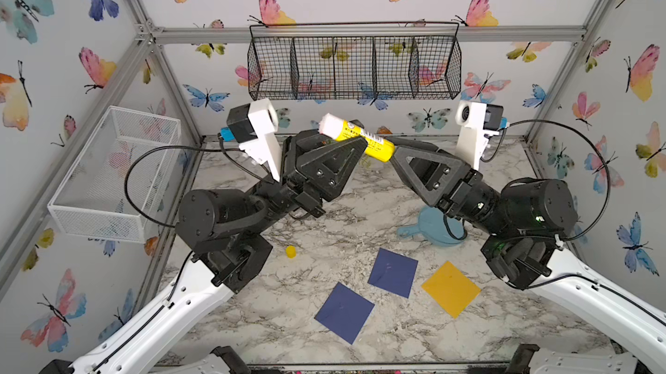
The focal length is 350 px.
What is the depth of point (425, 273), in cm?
92.5
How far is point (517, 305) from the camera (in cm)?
87.4
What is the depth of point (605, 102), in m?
0.931
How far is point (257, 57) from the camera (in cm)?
98.9
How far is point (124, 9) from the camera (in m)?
0.875
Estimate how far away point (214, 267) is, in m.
0.449
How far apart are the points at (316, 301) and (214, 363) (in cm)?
29.6
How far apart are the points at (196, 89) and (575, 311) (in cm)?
111.4
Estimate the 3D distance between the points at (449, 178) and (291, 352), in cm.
62.5
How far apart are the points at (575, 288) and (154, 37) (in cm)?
108.4
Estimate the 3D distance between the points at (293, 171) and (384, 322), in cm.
60.3
